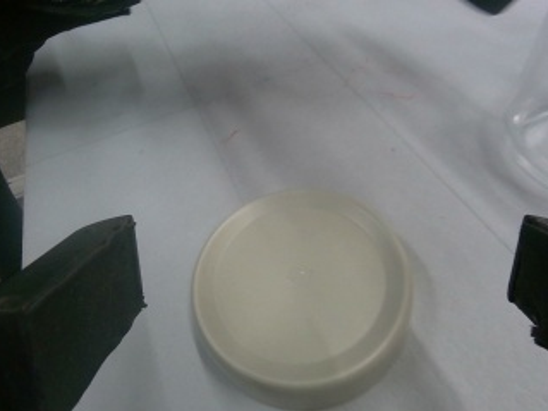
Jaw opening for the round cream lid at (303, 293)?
~80 mm
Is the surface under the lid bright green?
No, the surface is white or pale grey.
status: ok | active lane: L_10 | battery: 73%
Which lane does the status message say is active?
The active lane is L_10.
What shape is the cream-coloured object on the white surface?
It is round, like a shallow disc.
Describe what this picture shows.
A round cream lid lies on a white-covered table between dark gripper fingers, with part of a clear container at the right edge.
